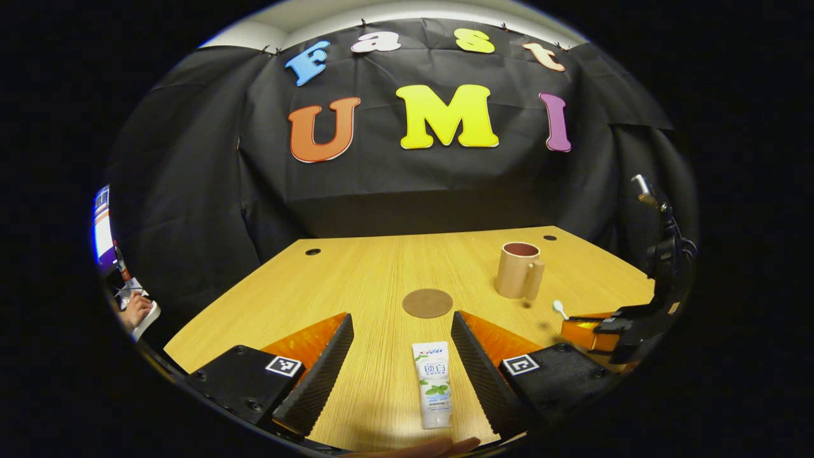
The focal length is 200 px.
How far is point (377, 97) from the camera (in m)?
0.561
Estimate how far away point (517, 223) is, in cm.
69.1
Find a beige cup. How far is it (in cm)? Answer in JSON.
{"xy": [521, 266], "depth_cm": 29.8}
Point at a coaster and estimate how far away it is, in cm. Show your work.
Position in the image: (428, 303)
Endpoints: (402, 303), (452, 303)
Apparent size = 452 - 402 = 50 px
Actual size ≈ 8.9 cm
Distance = focal length × actual size / apparent size = 200 × 8.9 / 50 = 35.6 cm
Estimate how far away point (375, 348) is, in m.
0.242
